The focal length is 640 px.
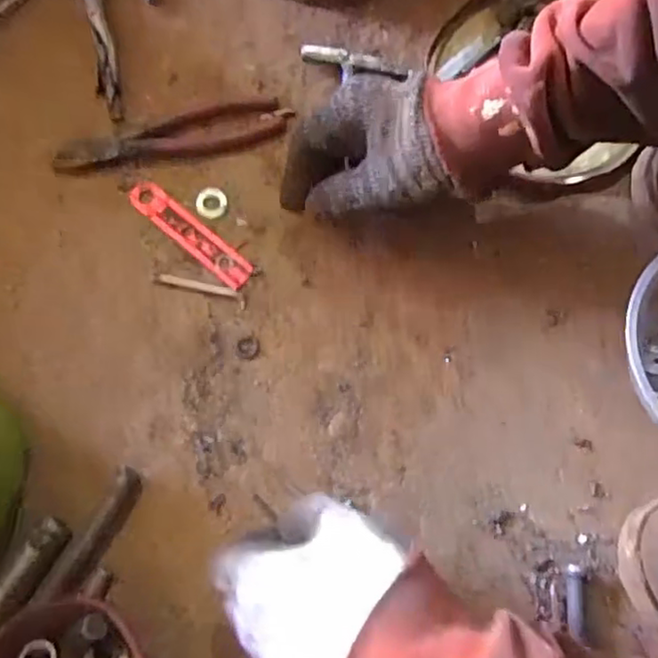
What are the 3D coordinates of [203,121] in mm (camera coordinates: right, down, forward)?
(-99, -163, 512)

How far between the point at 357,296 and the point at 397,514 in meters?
0.159

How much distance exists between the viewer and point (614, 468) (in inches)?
17.28

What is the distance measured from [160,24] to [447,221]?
0.285 metres

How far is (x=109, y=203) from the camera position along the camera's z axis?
49.2 centimetres

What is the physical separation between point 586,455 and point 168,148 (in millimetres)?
384

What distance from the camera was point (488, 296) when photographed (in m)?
0.484

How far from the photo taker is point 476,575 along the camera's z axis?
0.425 meters

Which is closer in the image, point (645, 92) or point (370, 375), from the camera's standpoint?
point (645, 92)

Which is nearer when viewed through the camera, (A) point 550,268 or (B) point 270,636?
(B) point 270,636

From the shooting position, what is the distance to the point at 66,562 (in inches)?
16.32

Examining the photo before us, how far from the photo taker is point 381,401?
0.460m

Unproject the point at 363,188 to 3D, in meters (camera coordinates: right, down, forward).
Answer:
(0.022, -0.089, 0.411)

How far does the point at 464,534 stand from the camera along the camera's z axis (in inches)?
17.08

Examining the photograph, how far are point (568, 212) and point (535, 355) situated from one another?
0.119 meters

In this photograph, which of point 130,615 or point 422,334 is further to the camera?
point 422,334

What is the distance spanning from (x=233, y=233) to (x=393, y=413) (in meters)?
0.181

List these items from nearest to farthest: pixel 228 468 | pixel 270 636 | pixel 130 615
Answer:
pixel 270 636 < pixel 130 615 < pixel 228 468

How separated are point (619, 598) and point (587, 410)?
126 mm

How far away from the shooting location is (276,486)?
44.1 cm

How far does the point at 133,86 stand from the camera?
518 millimetres

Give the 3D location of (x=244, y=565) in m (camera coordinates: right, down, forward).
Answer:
(-0.044, 0.123, 0.336)

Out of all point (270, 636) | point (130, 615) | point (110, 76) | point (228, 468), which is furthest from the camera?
point (110, 76)
